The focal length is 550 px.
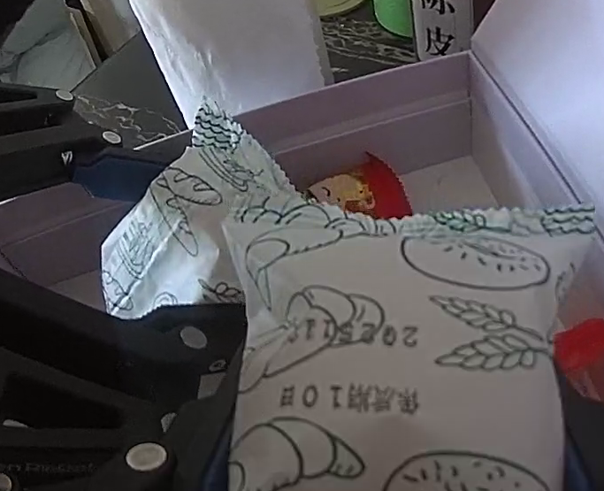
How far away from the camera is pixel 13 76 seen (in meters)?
0.725

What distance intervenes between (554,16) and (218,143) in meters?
0.115

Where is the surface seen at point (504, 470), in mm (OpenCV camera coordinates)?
(29, 34, 72)

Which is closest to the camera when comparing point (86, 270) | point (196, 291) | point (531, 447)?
point (531, 447)

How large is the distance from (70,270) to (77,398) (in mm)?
155

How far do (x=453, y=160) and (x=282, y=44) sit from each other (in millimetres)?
90

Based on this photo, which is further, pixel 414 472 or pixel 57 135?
pixel 57 135

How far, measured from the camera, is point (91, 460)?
0.312ft

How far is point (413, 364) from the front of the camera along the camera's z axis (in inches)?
3.35

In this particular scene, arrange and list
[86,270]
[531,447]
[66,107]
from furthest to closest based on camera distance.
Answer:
1. [86,270]
2. [66,107]
3. [531,447]

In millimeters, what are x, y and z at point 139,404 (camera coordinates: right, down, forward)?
(-35, 33, 108)

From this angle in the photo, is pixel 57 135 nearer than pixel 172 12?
Yes

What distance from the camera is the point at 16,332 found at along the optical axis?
0.109 m

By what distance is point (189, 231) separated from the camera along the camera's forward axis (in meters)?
0.155

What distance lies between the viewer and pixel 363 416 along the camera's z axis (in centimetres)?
8.1

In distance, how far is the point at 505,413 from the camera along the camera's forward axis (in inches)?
3.03

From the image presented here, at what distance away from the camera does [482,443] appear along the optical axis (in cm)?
7.5

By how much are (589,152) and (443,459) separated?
0.103 meters

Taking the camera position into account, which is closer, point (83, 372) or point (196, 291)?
point (83, 372)

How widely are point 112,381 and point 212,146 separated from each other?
0.083 meters

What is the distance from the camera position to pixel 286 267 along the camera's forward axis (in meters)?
0.105

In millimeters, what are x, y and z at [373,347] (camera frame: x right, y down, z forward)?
(12, 17, 88)

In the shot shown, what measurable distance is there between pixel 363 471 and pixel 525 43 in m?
0.146
